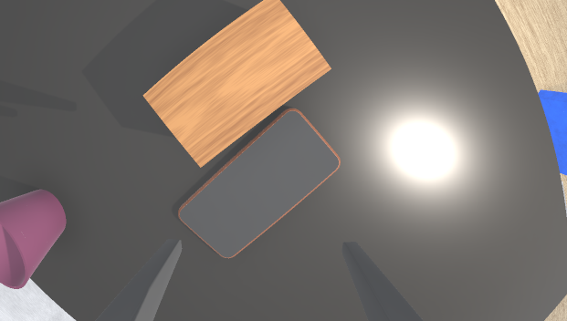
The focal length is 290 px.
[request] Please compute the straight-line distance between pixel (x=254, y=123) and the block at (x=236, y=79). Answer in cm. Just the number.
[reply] 2.9
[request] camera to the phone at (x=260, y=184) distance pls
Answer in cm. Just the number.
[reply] 25.2
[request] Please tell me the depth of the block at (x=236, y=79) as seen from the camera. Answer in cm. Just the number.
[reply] 16.9
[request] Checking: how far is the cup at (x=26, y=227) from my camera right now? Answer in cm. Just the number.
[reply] 17.6
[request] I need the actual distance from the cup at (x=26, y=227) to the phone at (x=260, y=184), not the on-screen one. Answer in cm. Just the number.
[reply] 21.6
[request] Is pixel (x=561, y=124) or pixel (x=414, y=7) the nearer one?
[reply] pixel (x=414, y=7)
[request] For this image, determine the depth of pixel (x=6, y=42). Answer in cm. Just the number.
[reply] 19.2
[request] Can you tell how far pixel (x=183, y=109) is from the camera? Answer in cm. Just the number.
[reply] 16.9
